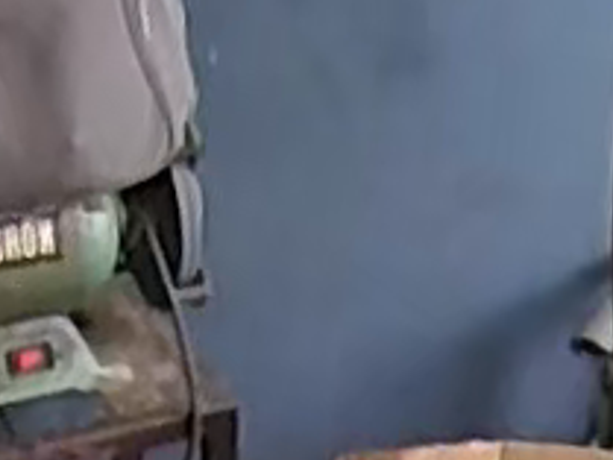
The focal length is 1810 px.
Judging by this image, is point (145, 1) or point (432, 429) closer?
point (145, 1)

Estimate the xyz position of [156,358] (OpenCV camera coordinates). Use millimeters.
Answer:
(-117, 101, 1424)

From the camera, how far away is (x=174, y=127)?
1.343 meters

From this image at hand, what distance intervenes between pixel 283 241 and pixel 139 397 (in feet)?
0.984

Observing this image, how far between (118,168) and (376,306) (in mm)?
463

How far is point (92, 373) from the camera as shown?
139.9 centimetres

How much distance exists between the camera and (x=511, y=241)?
1.730 metres

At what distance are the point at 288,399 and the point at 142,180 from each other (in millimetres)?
446

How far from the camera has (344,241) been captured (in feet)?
5.505

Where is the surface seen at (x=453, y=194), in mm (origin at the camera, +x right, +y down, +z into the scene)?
(134, -33, 1700)

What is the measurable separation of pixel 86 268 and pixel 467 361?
0.512 meters

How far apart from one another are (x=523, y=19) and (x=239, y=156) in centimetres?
28.7

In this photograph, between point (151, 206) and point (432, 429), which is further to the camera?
point (432, 429)

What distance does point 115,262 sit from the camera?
136.5 cm

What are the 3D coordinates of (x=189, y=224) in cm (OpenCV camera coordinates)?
(-8.9, -0.4, 137.5)

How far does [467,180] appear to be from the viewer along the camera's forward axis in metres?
1.702

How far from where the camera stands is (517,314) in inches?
68.89

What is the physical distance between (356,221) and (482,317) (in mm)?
163

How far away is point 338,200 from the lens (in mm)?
1667

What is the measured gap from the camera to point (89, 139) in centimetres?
128.6
